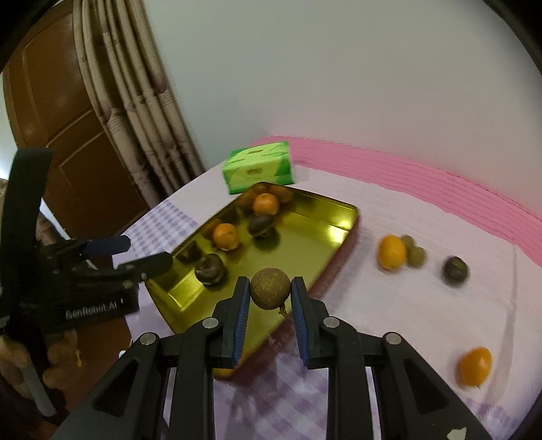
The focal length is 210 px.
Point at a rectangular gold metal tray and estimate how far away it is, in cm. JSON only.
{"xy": [318, 208], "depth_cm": 28.2}
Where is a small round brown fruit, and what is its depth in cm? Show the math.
Pixel: (270, 288)
Edge pixels: (266, 310), (273, 267)
Size in pixels = sqrt((273 - 266)**2 + (310 - 267)**2) = 44 px
Actual size ~ 2.5 cm
Distance from the camera = focal length * actual size / size in pixels = 210 * 2.5 / 44 = 11.9 cm
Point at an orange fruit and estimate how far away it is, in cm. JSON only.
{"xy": [392, 252], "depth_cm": 20.0}
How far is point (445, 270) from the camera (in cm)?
17.4
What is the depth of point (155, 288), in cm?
23.9
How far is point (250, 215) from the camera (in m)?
0.34
